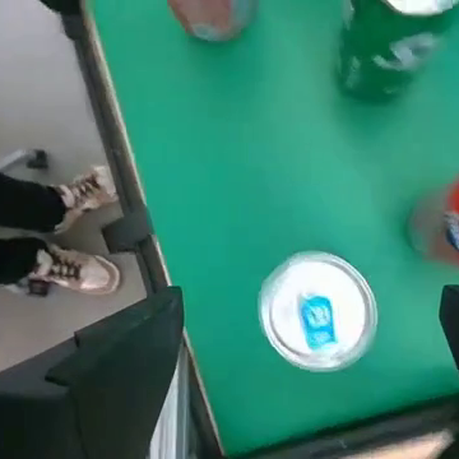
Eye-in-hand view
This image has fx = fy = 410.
After img = np.flipud(img), which side of the green can located at (392, 32) is the red can located at (213, 19) on, right or left?
a: right b: left
-> b
After a quarter turn clockwise, is the green can located at (392, 32) above or below the red can located at (213, 19)?
a: above b: below
-> b
